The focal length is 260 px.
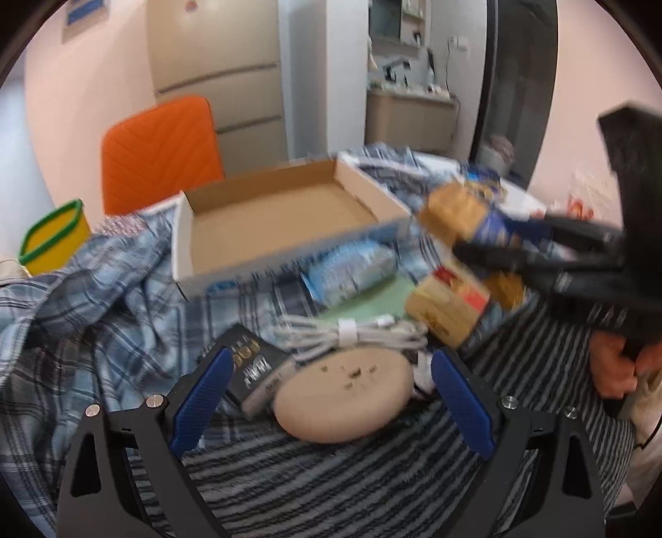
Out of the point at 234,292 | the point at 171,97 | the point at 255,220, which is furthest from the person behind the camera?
the point at 171,97

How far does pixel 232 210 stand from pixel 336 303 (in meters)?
0.22

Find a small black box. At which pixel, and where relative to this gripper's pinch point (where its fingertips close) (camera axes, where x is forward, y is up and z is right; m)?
(253,368), offset (0.024, -0.026, -0.051)

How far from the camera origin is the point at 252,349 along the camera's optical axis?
0.17 meters

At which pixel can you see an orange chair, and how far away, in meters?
(159, 153), 0.463 meters

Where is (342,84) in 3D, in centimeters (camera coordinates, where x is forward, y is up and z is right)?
(99.4, 95.0, 6.3)

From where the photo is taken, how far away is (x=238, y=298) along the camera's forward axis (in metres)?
0.22

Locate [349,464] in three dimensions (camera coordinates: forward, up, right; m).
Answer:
(0.098, -0.090, 0.010)

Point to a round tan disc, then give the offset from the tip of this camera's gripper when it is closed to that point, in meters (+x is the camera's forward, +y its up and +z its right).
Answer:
(346,397), offset (-0.013, -0.026, 0.008)

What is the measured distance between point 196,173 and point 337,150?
93.9 cm

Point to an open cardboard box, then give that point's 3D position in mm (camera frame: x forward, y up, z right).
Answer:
(265,224), at (307, 66, -81)

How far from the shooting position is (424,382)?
0.467ft

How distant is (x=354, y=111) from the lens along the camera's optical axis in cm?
113.2

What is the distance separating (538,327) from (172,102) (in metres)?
0.76

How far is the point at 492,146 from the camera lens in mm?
1812

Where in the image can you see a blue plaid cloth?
(83, 298)

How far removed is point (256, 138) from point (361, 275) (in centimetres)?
99.7

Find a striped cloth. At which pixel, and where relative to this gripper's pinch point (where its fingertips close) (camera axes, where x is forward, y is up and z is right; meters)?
(331, 488), offset (-0.043, -0.064, 0.001)

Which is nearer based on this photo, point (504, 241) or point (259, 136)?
point (504, 241)

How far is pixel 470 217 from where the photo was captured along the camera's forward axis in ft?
0.47

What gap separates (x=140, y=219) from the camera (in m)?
0.32

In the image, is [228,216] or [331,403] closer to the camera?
[331,403]

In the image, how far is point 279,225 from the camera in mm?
305
